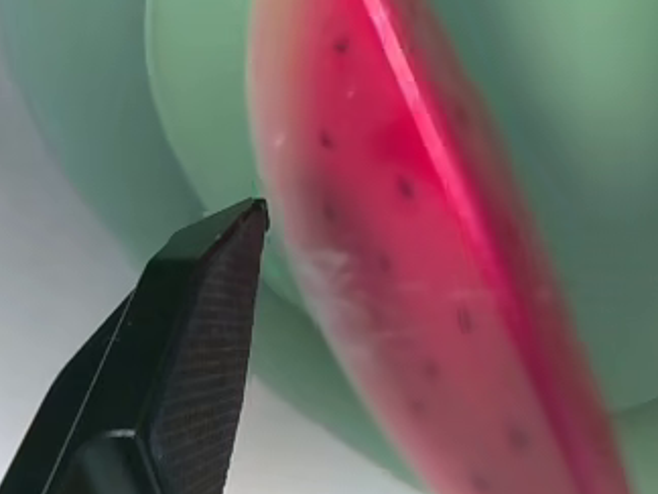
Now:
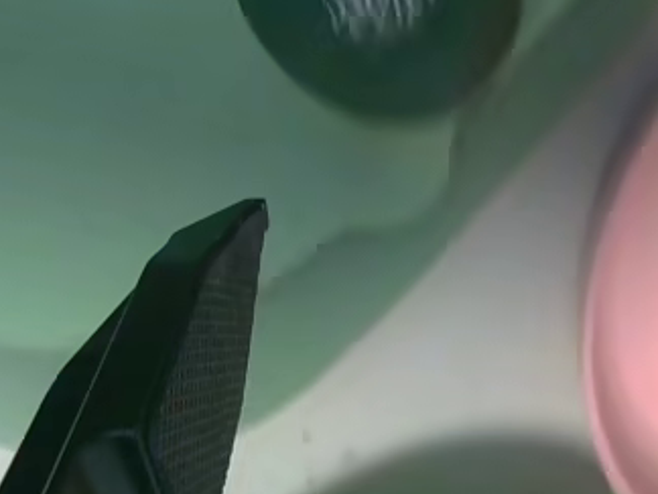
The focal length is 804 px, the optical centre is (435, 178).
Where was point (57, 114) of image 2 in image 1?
[542, 187]
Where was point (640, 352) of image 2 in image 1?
out of view
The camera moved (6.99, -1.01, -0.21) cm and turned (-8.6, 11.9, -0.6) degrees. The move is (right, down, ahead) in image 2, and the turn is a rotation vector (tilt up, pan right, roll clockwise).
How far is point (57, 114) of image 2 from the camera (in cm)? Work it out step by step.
In image 1: (542, 187)
Lens distortion: small
Corrected for the turn = (542, 187) rotated by (8.6, -11.9, 0.6) degrees = (375, 66)
Shift in x = 375 - 57 = 318 px
Pixels from centre = 375 - 435 = -60 px
Depth = (focal length × move right - pixels from centre × move ahead) / shift = (804 × 6.99 - (-60) × (-0.21)) / 318 = (5619.96 - 12.6) / 318 = 5607.36 / 318 = 17.6 cm
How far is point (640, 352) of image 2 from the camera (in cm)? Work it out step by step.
In image 1: out of view, so can't triangulate
Depth ≈ 22.9 cm
